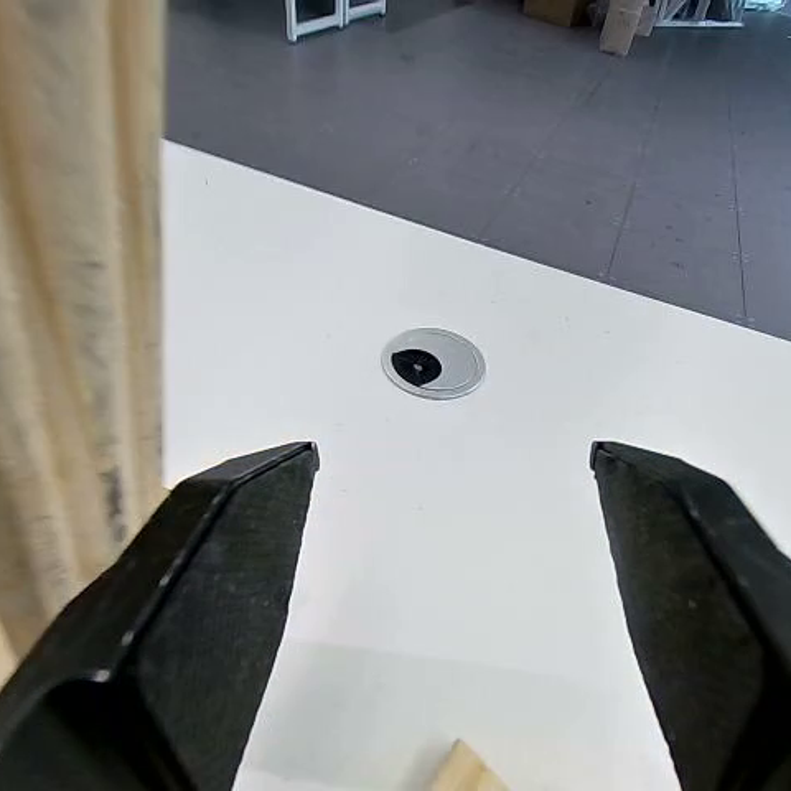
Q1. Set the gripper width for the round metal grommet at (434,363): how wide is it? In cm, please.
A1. Approx. 5.7cm

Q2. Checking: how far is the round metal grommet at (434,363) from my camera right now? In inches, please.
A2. Approx. 11.2in

